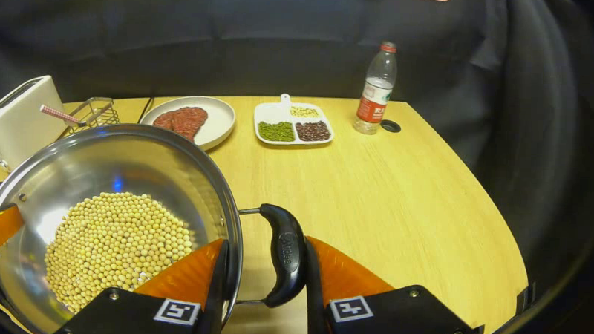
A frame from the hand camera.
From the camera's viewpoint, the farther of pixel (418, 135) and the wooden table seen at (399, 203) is pixel (418, 135).
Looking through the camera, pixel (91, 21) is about 13 inches away.
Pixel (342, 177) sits 16 inches from the camera.
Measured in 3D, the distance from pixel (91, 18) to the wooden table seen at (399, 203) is 34 inches.
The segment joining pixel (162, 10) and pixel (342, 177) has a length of 23 inches.
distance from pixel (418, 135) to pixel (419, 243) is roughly 13 inches
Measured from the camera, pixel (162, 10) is 15 inches away.
